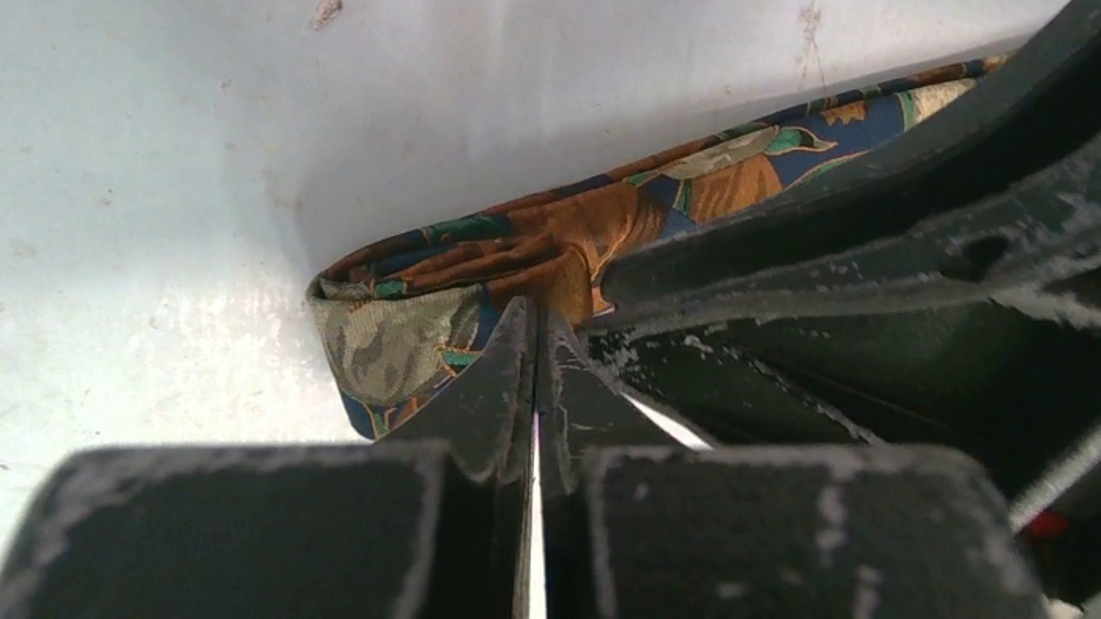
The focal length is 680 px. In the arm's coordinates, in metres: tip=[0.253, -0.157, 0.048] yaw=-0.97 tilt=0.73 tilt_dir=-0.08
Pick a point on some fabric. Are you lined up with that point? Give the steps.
Fabric: pixel (411, 296)
Where the gripper would land if it went straight down: (498, 291)
Gap right in the image ≈ -0.023 m
Gap up in the image ≈ 0.005 m
Image right, in the arm's axes = (cos(yaw), sin(yaw)) = (cos(-0.97), sin(-0.97)) = (0.565, -0.825)
Image up, in the arm's axes = (-sin(yaw), cos(yaw)) = (0.825, 0.565)
Move = gap right × image right + gap up × image up = -0.023 × (0.565, -0.825) + 0.005 × (0.825, 0.565) = (-0.009, 0.022) m
Goal = tip + move = (0.253, -0.157) + (-0.009, 0.022) = (0.244, -0.135) m
Length of the move = √((-0.009)² + 0.022²) = 0.024 m
Lined up (within 0.02 m)? 0.024 ≥ 0.02, so no
